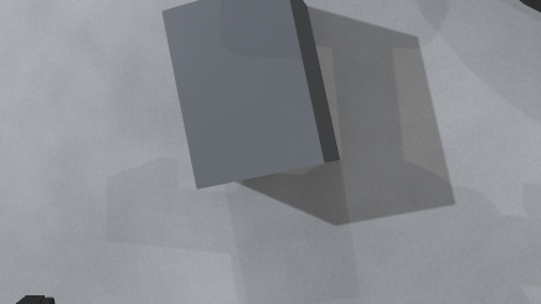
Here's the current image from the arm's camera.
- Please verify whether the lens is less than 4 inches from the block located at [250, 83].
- no
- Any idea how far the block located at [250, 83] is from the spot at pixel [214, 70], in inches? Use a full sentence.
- The real-world distance between the block located at [250, 83] and the spot at pixel [214, 70] is approximately 0.4 inches.
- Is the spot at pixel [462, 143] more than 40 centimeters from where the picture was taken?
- no
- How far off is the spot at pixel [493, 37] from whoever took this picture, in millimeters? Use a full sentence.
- The spot at pixel [493, 37] lies at roughly 161 millimeters from the camera.
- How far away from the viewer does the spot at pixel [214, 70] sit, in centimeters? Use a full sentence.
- The spot at pixel [214, 70] is at a depth of 14.7 centimeters.
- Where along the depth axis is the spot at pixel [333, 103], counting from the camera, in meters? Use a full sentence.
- Seen from the camera, the spot at pixel [333, 103] lies at a depth of 0.173 meters.
